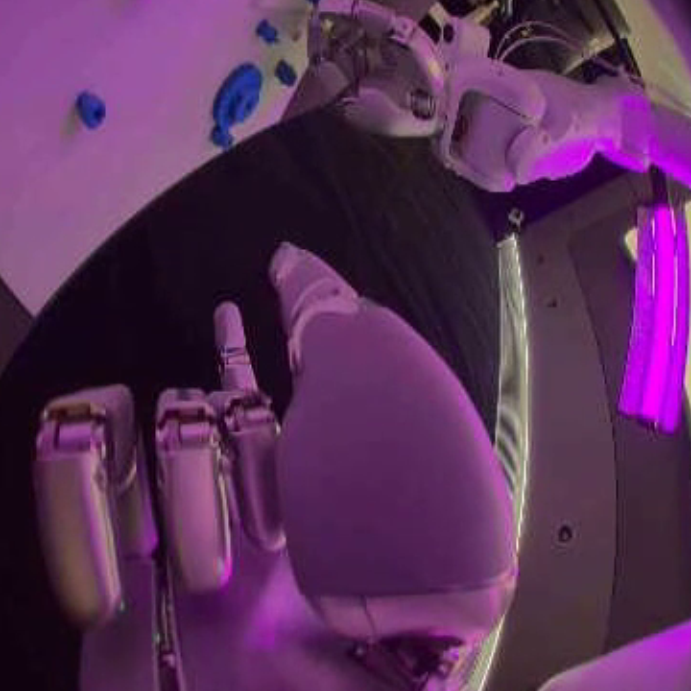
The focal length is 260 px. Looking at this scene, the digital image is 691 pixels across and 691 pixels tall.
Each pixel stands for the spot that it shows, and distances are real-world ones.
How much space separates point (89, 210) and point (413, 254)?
1208 millimetres

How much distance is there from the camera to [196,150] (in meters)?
0.221

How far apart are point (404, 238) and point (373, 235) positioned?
227mm

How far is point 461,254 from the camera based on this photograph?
5.299ft

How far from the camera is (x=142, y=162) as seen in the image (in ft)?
0.500

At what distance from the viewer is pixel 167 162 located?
18.8 centimetres

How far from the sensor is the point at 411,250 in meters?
1.180

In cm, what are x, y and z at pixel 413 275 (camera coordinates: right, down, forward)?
(30.9, -25.1, 113.7)

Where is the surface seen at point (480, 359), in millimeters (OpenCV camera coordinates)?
(829, 61, 1477)

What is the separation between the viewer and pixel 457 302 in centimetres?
140.6

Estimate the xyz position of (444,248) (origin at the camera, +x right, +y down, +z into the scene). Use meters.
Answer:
(0.590, -0.454, 1.444)

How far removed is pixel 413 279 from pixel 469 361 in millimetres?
539

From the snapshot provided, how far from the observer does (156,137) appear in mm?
148

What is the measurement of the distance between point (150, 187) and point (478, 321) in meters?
1.735

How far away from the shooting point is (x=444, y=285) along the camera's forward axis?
1.335 meters

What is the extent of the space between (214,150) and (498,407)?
5.873 ft

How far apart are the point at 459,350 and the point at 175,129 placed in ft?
4.491

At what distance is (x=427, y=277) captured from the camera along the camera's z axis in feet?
3.998
